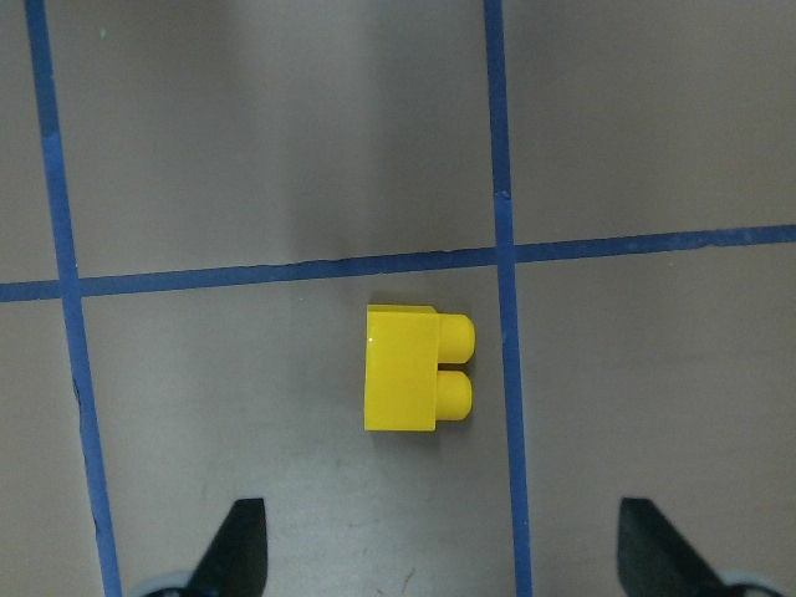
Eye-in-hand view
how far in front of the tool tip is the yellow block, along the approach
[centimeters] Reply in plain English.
The forward offset of the yellow block from the gripper's fingertips along the gripper's pointing direction is 13.9 cm.

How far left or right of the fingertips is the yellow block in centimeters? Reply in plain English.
To be in line with the yellow block, the fingertips should slide 0.8 cm to the left.

